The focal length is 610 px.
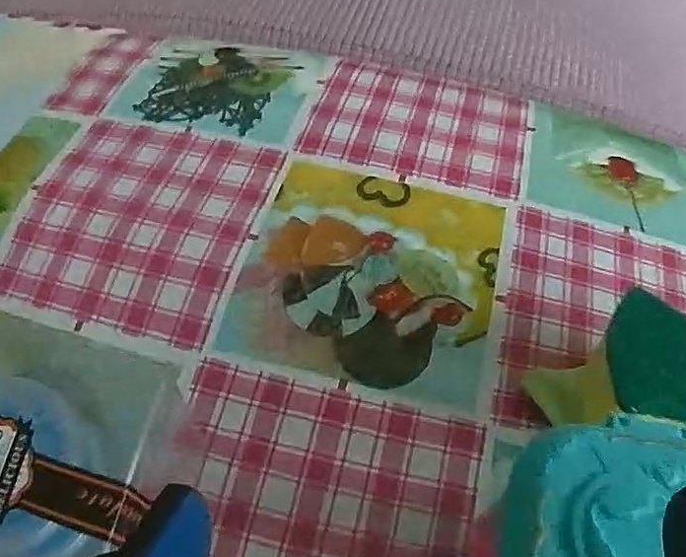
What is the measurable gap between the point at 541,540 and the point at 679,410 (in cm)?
8.8

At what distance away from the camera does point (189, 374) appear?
24.7 centimetres

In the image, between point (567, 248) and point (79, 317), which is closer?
point (79, 317)

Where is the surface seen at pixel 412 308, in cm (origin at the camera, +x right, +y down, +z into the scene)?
(3.1, 1.3, 26.8)

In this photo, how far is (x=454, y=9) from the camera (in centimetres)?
43.1

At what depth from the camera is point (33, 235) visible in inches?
11.13

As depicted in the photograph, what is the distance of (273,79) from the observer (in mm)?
356

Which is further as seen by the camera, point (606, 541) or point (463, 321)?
point (463, 321)

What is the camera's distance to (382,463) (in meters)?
0.227

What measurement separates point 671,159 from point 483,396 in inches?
8.46

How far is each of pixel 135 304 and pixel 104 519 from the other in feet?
0.425

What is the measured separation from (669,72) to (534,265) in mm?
268

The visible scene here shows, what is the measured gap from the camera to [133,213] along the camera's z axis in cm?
29.1

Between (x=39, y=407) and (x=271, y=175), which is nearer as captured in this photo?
(x=39, y=407)

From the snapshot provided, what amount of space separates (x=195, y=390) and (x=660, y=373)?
0.182 m

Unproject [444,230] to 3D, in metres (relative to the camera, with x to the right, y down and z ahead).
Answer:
(0.049, -0.024, 0.295)

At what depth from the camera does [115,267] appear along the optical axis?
0.896 feet

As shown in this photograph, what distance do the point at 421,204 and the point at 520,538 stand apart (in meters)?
0.198

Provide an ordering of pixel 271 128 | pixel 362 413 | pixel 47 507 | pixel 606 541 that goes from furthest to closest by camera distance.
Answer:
pixel 271 128 → pixel 362 413 → pixel 47 507 → pixel 606 541

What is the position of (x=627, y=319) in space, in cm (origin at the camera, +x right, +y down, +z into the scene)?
(10.9, 1.5, 21.6)

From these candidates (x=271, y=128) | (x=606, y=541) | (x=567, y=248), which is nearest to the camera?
(x=606, y=541)

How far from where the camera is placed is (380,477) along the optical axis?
0.224 meters

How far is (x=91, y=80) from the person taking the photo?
14.02 inches
